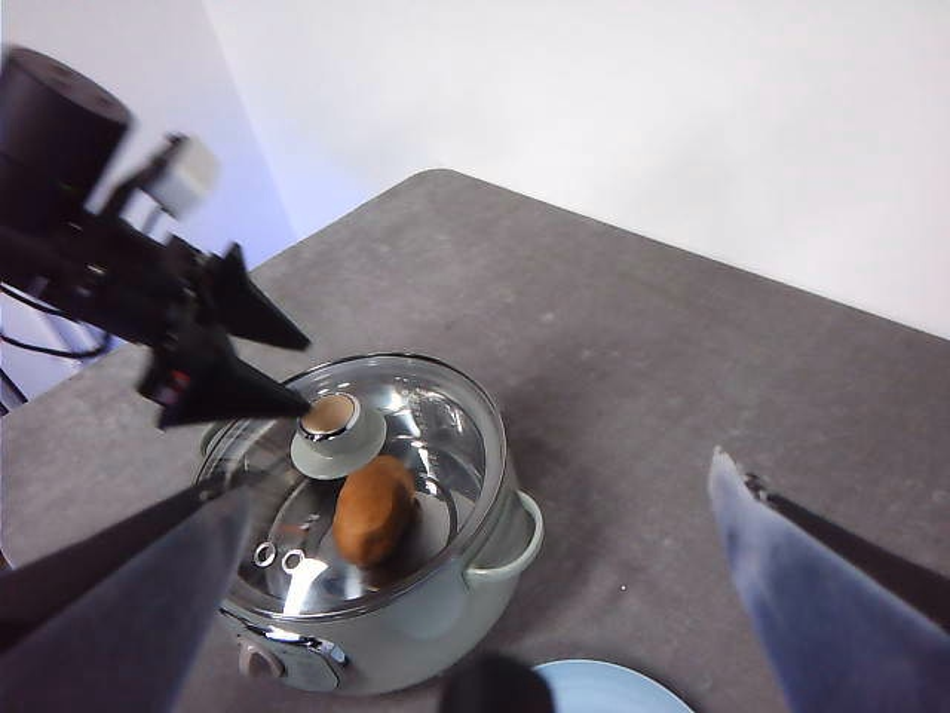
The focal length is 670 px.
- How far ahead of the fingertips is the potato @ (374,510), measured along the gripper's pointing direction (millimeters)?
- 321 millimeters.
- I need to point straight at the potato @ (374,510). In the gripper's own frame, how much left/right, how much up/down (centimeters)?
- Left by 8.5 centimeters, down by 22.5 centimeters.
